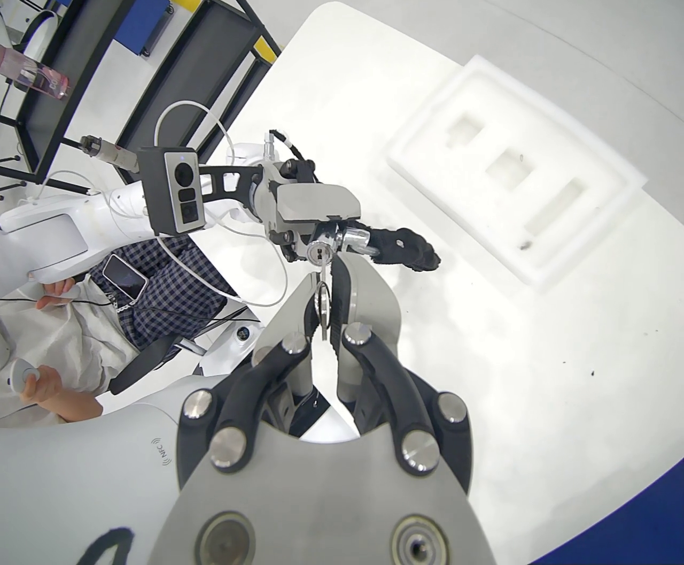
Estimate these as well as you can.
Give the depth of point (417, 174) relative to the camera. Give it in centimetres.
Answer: 41 centimetres.
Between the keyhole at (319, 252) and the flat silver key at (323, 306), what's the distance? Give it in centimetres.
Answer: 7 centimetres.
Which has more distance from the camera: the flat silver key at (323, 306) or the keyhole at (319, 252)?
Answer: The keyhole.
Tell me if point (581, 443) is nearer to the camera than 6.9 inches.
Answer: Nope.
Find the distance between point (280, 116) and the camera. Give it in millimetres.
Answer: 533 millimetres.
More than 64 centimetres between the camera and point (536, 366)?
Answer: Nope.
